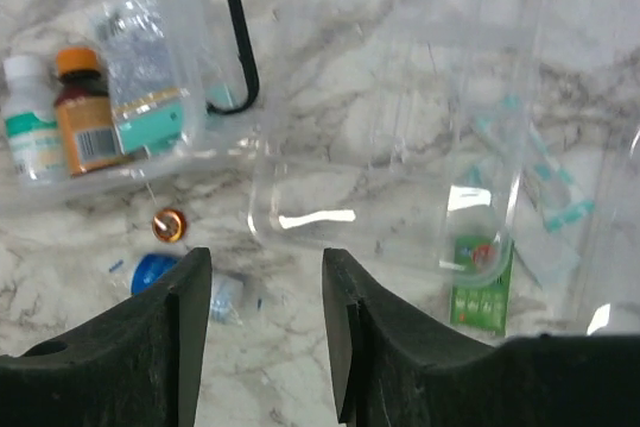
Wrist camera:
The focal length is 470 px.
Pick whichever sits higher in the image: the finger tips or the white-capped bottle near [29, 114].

The white-capped bottle near [29, 114] is higher in the image.

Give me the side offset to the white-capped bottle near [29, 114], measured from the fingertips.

Something like 17.6 centimetres to the left.

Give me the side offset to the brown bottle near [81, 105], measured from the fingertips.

Something like 13.4 centimetres to the left.

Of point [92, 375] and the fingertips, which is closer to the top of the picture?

The fingertips are nearer the top of the picture than point [92, 375].

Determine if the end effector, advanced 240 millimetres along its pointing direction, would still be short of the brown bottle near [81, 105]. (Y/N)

N

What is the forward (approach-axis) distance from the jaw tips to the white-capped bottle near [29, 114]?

About 18.0 centimetres, forward only.

